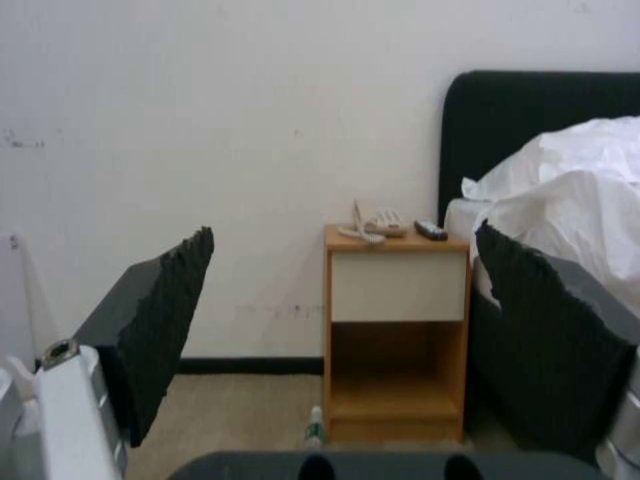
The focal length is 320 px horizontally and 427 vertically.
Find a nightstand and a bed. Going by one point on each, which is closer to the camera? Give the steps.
Nightstand: at (394, 347), depth ≈ 120.5 cm
Bed: at (567, 193), depth ≈ 61.3 cm
Depths: 61.3 < 120.5
Closer: bed
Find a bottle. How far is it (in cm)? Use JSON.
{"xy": [313, 426], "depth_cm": 93.0}
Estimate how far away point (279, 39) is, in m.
1.120
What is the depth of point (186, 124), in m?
1.145
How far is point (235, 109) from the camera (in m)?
1.144
